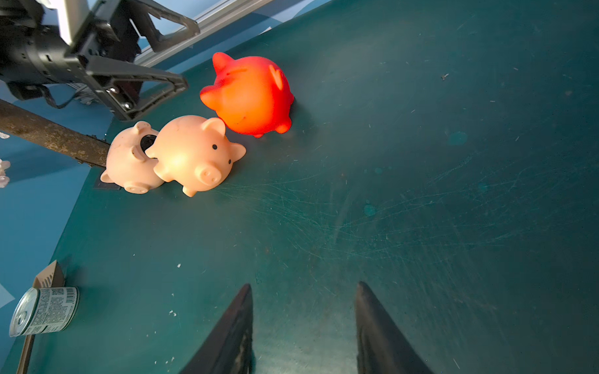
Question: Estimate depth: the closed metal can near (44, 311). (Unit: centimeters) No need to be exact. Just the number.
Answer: 42

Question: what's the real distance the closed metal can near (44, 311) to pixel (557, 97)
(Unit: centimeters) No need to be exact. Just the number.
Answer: 81

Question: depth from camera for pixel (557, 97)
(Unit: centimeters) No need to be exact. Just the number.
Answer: 21

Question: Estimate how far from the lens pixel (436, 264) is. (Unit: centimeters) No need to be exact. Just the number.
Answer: 22

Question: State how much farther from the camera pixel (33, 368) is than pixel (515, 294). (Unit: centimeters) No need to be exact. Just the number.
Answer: 27

